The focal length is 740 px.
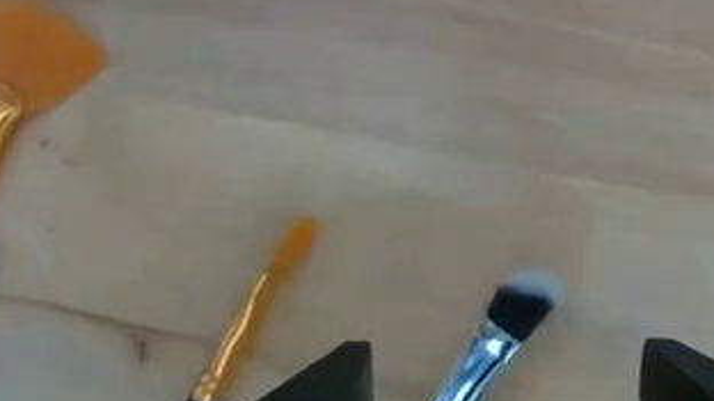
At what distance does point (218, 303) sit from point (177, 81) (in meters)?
0.044

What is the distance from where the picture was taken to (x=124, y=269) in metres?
0.154

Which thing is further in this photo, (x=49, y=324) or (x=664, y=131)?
(x=49, y=324)

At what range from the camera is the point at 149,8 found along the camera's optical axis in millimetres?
148

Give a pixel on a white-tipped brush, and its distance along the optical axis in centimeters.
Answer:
(470, 383), 14.1 centimeters

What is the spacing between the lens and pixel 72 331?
0.157 metres

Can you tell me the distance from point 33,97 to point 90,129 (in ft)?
0.041

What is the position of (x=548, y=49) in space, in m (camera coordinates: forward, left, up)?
(0.135, -0.035, 0.028)

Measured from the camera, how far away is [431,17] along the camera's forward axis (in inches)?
5.45

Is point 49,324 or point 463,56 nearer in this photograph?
point 463,56

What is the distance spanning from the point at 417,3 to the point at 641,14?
1.61 inches

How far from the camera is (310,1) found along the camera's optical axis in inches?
5.61

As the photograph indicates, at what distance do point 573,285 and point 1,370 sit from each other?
11.8cm

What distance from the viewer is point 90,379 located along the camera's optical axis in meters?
0.158

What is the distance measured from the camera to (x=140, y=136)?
15.1 centimetres

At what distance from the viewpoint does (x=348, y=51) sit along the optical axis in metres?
0.142

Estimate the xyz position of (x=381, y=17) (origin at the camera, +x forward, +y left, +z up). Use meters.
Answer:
(0.140, -0.005, 0.034)
